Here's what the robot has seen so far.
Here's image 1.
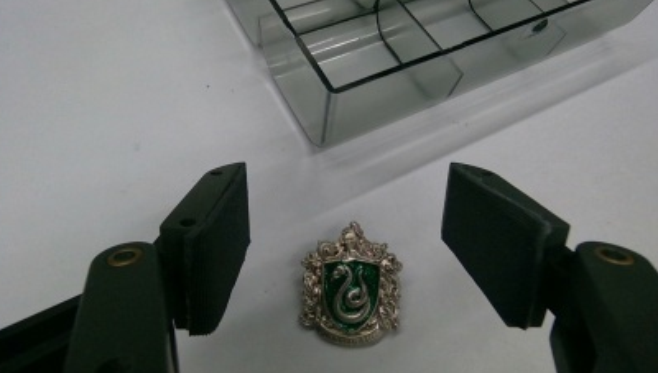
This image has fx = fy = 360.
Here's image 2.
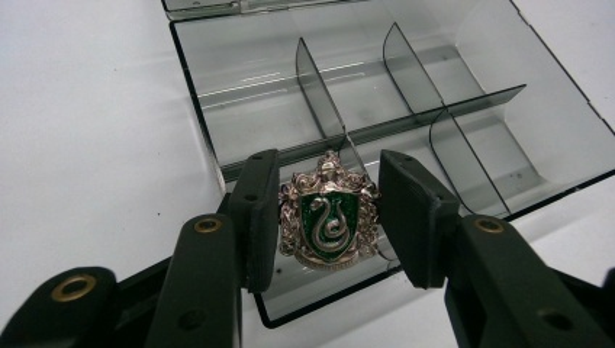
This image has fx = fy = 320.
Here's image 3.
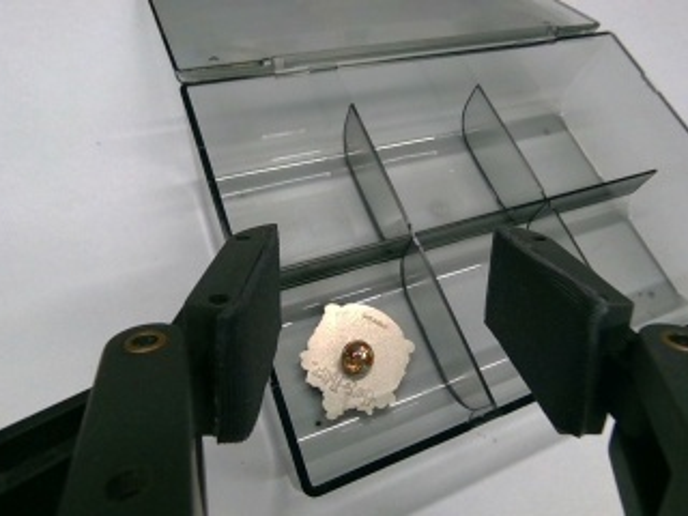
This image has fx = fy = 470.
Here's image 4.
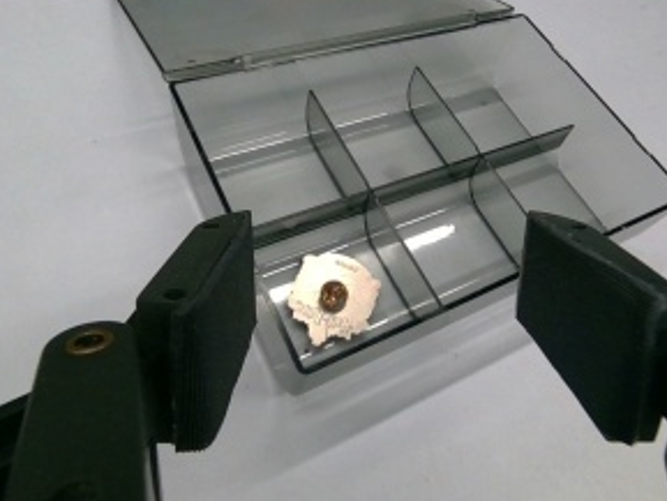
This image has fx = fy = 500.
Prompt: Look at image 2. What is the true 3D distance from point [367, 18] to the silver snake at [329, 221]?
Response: 16.7 cm

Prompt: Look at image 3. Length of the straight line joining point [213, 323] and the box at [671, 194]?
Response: 19.9 cm

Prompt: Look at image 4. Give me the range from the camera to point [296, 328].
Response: 19.6 cm

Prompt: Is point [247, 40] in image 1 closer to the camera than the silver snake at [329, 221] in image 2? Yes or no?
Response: No

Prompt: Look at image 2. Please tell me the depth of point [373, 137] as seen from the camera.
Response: 16.0 cm

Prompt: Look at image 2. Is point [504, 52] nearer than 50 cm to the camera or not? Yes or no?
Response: Yes

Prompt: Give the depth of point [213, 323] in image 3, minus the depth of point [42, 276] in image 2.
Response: -5.8 cm

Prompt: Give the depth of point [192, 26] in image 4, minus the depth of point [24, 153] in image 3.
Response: 6.9 cm

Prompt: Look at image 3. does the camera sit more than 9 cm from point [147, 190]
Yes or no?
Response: Yes

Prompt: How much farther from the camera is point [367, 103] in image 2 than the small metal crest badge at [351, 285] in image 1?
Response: 6.7 cm

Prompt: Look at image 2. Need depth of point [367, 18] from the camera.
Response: 20.7 cm

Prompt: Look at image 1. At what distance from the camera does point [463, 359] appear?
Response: 12.1 cm

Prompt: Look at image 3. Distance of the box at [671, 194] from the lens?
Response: 18.8 cm

